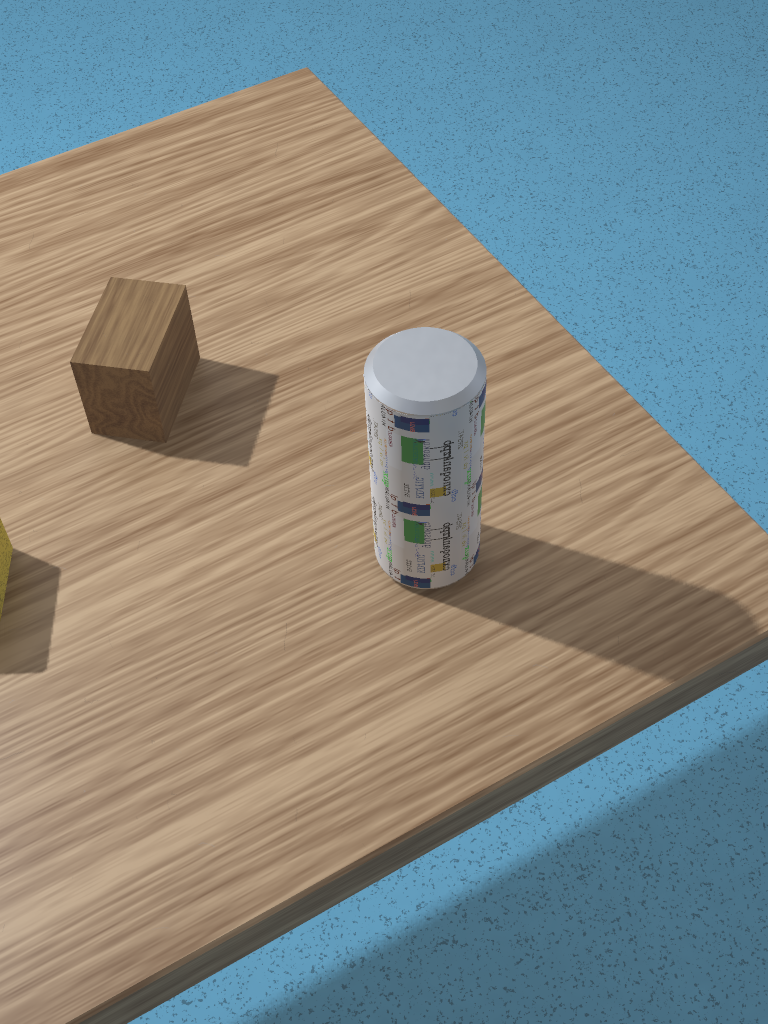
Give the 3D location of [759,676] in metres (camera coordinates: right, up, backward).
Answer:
(0.423, -0.185, -1.473)

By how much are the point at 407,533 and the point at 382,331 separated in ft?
0.633

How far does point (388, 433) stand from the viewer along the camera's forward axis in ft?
1.854

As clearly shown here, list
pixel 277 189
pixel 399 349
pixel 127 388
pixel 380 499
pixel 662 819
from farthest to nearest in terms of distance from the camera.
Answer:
pixel 662 819 → pixel 277 189 → pixel 127 388 → pixel 380 499 → pixel 399 349

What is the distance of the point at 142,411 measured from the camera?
701 mm

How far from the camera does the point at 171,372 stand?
0.711 meters

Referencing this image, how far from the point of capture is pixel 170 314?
701 millimetres

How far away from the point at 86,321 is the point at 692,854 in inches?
34.73

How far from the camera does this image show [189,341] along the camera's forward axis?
0.735 metres

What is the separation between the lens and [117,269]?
81.0 centimetres

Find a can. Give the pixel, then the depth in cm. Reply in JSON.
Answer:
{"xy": [426, 454], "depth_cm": 56.7}

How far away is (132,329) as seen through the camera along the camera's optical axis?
2.280ft

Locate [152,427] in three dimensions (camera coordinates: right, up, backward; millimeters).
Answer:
(-126, 46, -710)

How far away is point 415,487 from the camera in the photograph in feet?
1.921

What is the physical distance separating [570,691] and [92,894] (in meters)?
0.232

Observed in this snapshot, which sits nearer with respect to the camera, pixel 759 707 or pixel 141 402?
pixel 141 402

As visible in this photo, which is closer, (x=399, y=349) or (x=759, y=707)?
(x=399, y=349)

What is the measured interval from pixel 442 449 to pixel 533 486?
136mm
